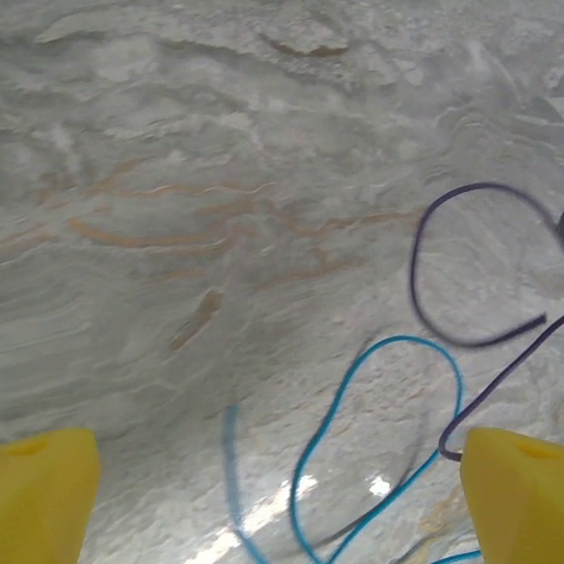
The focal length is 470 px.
Robot: what's my move to the marble in my own frame, on all axes? Round it.
Answer:
4 centimetres left, 3 centimetres up and 8 centimetres forward from the fingertips.
